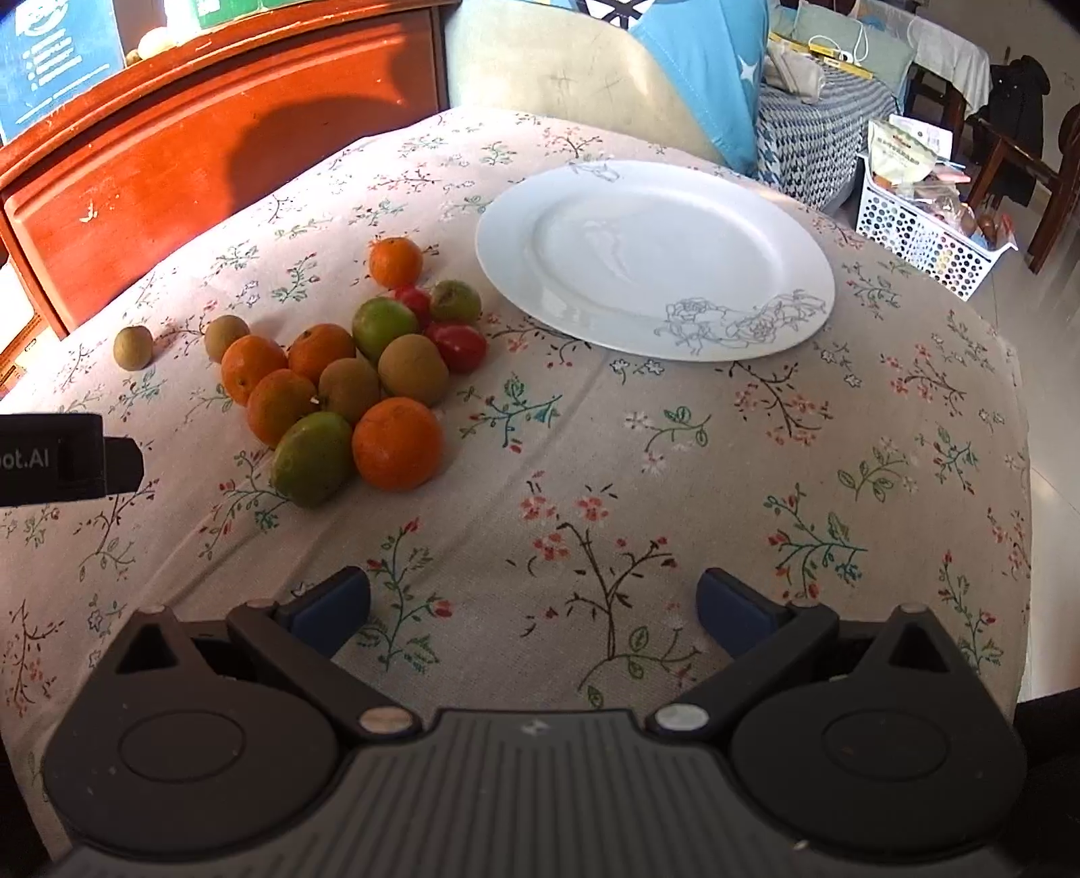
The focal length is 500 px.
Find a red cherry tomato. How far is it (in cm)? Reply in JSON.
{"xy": [463, 346], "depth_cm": 20.8}
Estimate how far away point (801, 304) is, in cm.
22.6
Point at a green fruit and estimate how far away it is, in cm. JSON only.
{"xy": [380, 321], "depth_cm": 20.8}
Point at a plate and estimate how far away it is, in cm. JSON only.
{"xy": [635, 257], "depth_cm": 26.2}
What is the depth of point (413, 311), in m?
0.230
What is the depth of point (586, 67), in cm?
35.0
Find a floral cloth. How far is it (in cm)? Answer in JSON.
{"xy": [852, 471], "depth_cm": 18.4}
